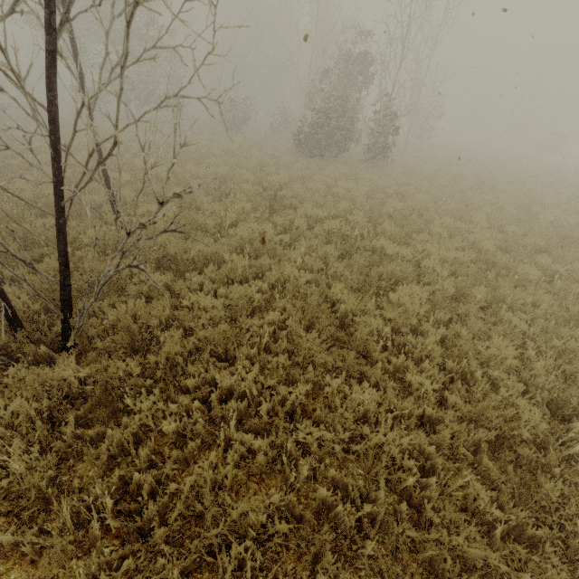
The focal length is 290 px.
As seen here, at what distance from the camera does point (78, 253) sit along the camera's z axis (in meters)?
6.09

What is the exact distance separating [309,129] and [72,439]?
19983 mm

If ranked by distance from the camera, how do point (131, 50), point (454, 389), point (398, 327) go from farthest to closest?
1. point (131, 50)
2. point (398, 327)
3. point (454, 389)

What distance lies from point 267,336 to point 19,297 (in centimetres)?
422

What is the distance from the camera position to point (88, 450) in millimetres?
3027

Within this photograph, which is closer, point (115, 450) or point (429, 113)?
point (115, 450)

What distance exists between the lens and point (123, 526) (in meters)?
2.37

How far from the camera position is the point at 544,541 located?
2682 millimetres

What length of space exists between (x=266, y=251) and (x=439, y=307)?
3961 mm

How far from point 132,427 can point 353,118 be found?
770 inches

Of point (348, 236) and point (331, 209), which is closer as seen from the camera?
point (348, 236)

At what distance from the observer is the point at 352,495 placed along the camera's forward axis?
2.87 m

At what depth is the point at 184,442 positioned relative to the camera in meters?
3.31

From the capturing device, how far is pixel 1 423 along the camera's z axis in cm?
311

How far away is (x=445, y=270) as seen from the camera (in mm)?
6594

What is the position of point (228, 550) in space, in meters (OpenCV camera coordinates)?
(-0.54, 2.31, 2.56)

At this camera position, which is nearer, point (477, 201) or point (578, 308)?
point (578, 308)

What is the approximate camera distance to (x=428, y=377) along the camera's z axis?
4.09 meters

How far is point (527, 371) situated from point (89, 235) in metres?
8.31

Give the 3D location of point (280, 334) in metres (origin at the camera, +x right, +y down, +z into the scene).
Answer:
(-0.16, 0.73, 4.75)

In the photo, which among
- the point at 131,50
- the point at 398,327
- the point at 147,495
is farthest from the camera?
the point at 131,50

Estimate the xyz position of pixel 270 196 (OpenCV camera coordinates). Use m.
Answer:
(-0.63, -3.13, 9.77)

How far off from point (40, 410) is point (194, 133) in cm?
2415
